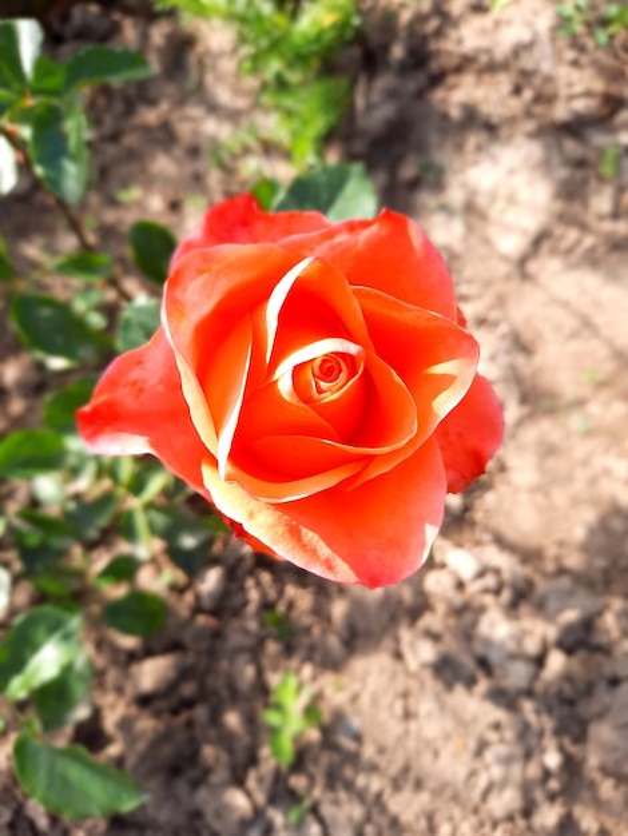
the rose seen at [307, 387] aperture needed (inches): 3.5
longest side of the green leaf seen at [72, 780] (inches): 1.8
the small green plant seen at [290, 717] estimated length (inches): 1.5
deeper object, the green leaf seen at [72, 780] vs the rose petal seen at [348, 522]: green leaf
